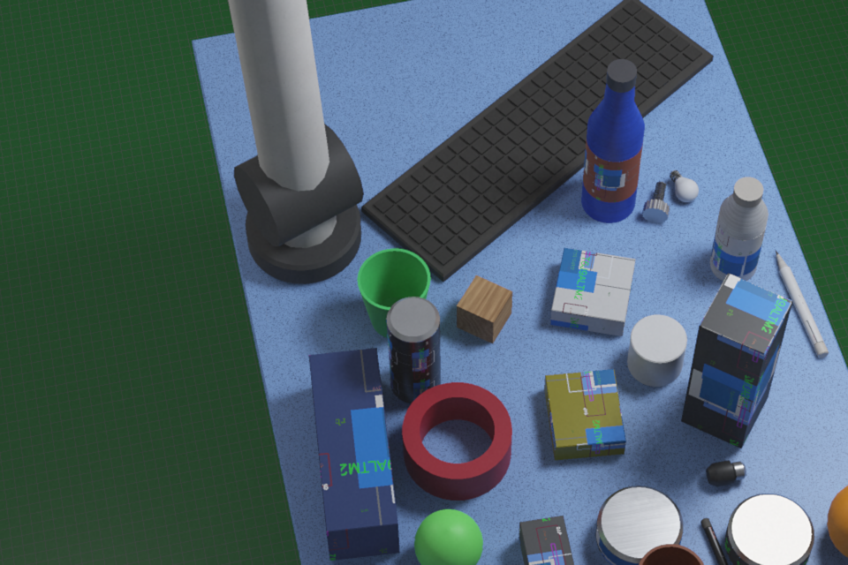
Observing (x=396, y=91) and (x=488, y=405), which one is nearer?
(x=488, y=405)

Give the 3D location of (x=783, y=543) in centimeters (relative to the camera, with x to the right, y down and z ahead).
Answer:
(35.2, 25.5, 200.7)

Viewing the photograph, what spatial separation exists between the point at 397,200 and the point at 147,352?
933mm

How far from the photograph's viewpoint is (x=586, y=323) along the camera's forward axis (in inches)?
85.38

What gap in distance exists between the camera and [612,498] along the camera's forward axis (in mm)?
2036

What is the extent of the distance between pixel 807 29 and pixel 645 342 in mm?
1431

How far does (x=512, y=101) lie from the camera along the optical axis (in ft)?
7.634

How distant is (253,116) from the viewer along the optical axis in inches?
80.63

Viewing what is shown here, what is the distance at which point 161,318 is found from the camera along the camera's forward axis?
3115mm

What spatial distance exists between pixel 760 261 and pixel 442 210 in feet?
1.151

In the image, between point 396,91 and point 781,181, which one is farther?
point 781,181

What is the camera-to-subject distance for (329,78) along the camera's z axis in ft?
7.776

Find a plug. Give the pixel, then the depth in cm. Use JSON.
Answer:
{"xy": [725, 472], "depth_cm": 206.2}

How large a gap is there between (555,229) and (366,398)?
0.327m

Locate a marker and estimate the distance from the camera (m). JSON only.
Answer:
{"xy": [802, 308], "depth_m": 2.178}

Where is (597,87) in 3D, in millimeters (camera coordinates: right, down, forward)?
(198, -222, 2335)

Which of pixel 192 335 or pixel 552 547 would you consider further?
pixel 192 335

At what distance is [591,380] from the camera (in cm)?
211.5

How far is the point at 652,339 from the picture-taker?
2.115 meters
